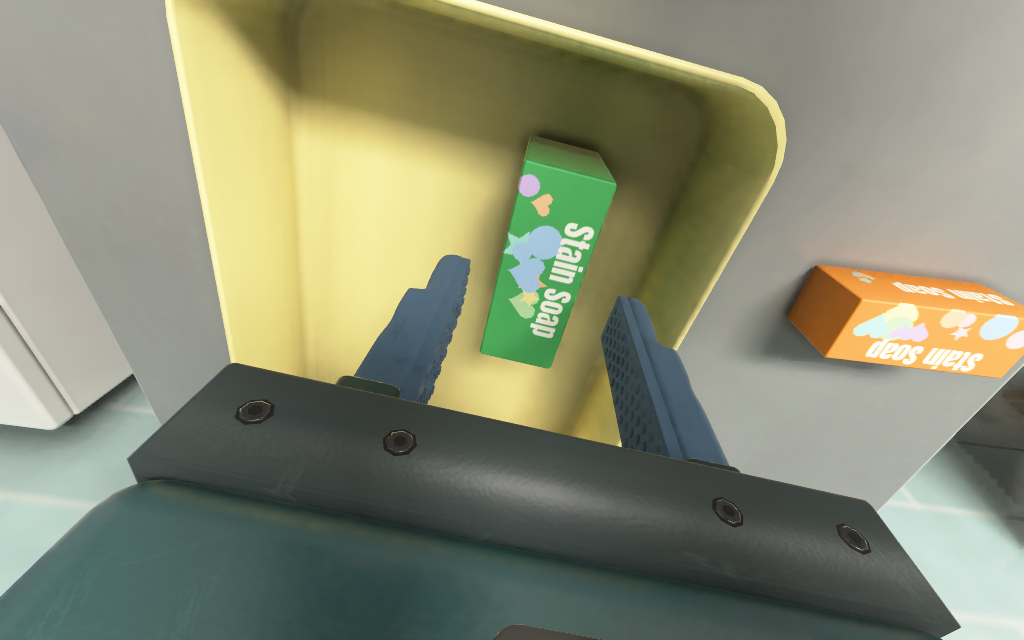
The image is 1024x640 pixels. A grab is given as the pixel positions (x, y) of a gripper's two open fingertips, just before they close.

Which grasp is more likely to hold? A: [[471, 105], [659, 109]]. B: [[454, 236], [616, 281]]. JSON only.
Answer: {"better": "B", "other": "slips"}

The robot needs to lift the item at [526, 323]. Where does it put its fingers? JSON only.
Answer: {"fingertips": [[480, 236], [597, 265]]}

